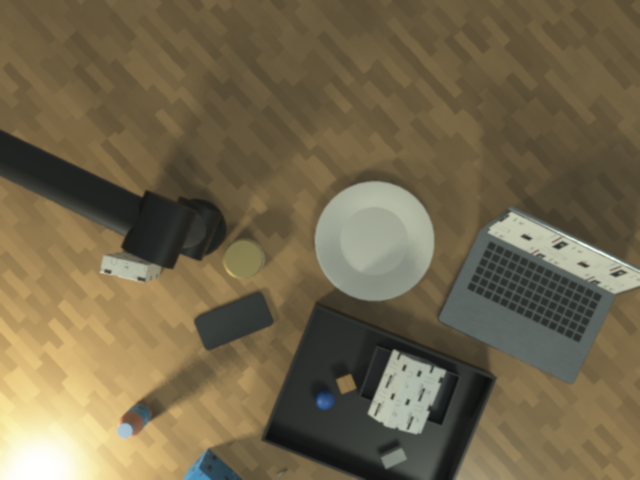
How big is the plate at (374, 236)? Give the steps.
Actual span ~ 24.7 cm
Edges: (374, 182), (374, 300)
Apparent span = 300 - 182 = 118 px
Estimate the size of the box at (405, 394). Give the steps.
Actual span ~ 15.1 cm
Edges: (392, 427), (420, 358)
Apparent span = sqrt((420 - 392)**2 + (427 - 358)**2) = 74 px
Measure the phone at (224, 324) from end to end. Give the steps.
Actual span ~ 15.6 cm
Edges: (199, 335), (267, 307)
Apparent span = sqrt((267 - 199)**2 + (335 - 307)**2) = 74 px
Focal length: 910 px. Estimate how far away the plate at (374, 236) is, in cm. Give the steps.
Distance from the camera = focal length * actual span / apparent span = 910 * 24.7 / 118 = 190.5 cm
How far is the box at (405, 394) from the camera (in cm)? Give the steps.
Distance from the camera = focal length * actual span / apparent span = 910 * 15.1 / 74 = 185.7 cm
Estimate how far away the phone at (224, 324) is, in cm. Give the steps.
Distance from the camera = focal length * actual span / apparent span = 910 * 15.6 / 74 = 191.8 cm
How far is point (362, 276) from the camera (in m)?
1.914
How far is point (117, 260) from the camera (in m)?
1.759
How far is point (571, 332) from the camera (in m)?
1.910
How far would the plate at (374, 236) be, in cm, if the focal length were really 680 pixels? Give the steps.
Distance from the camera = focal length * actual span / apparent span = 680 * 24.7 / 118 = 142.3 cm
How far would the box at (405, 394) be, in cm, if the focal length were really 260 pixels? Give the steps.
Distance from the camera = focal length * actual span / apparent span = 260 * 15.1 / 74 = 53.1 cm
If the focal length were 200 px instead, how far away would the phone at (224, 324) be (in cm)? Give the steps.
Distance from the camera = focal length * actual span / apparent span = 200 * 15.6 / 74 = 42.2 cm
